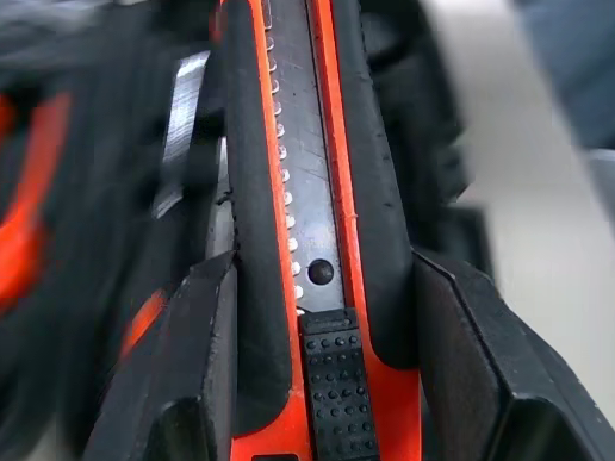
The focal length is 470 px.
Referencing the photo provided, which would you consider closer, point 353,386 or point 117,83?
point 353,386

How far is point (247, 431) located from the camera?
8.1 cm

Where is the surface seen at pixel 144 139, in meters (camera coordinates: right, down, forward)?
(-0.066, -0.037, 0.190)

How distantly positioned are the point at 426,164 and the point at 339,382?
0.426 ft

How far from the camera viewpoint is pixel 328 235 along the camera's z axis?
93 millimetres

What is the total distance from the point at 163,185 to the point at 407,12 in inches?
5.96

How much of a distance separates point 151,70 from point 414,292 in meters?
0.17

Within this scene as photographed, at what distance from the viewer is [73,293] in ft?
0.50

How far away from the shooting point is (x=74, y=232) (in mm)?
163

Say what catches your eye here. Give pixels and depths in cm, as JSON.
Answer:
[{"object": "black-and-orange utility knife", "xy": [315, 192], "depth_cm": 9.5}]

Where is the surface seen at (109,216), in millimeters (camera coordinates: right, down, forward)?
(-72, -5, 169)

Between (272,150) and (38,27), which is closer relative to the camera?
(272,150)

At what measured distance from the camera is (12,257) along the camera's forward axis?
15.4 centimetres

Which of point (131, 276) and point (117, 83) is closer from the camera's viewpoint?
point (131, 276)

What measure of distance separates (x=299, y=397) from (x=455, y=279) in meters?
0.03

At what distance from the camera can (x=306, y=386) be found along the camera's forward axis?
84mm

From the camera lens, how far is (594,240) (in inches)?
8.36

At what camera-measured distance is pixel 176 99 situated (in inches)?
8.03
